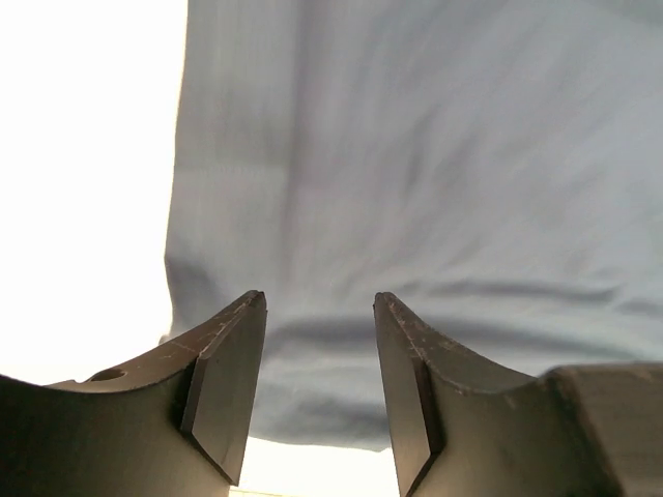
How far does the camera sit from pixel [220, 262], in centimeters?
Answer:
23.2 cm
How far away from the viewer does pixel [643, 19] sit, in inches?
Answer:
6.7 in
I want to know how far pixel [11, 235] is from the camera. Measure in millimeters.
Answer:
221 mm
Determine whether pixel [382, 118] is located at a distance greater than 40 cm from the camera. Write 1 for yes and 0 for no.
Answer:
0
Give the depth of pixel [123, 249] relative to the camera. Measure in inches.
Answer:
8.9 in
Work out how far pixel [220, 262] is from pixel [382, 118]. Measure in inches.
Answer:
4.7 in
